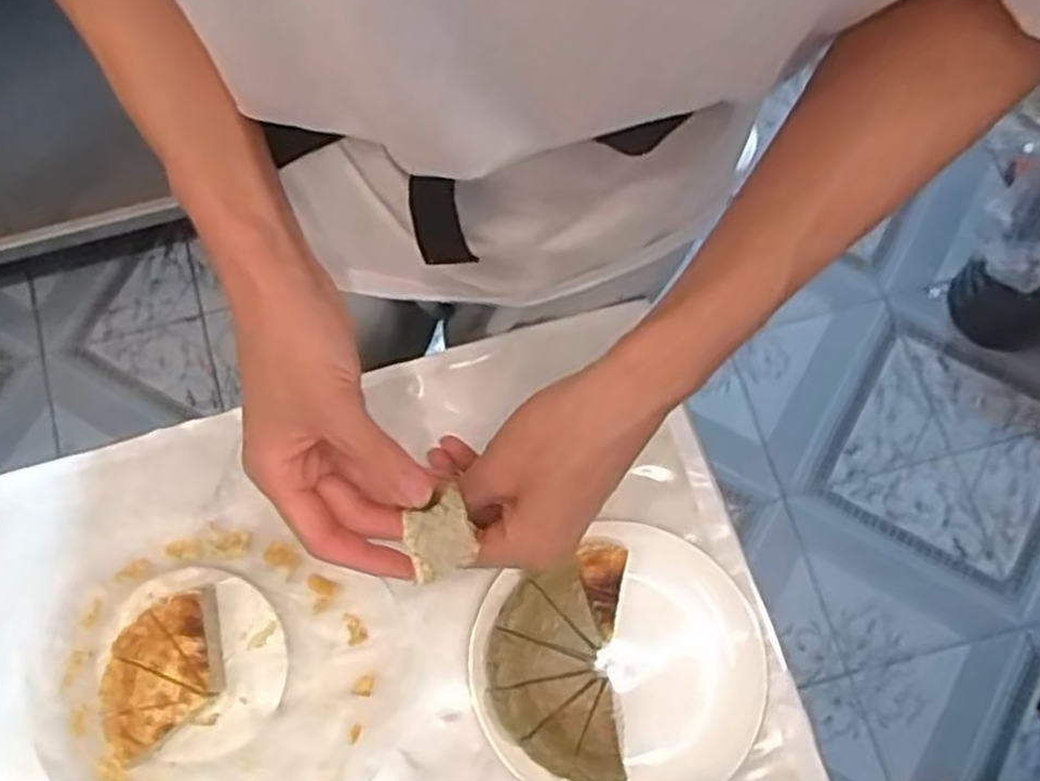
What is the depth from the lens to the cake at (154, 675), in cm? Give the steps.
Edge pixels: (213, 588), (122, 764)
Real span across the line of sight ~ 13.6 cm
Span in the image = sqrt((213 - 122)**2 + (764 - 588)**2) = 198 px
Focal length ~ 820 px
Depth = focal length * real span / span in the image = 820 * 13.6 / 198 = 56.3 cm
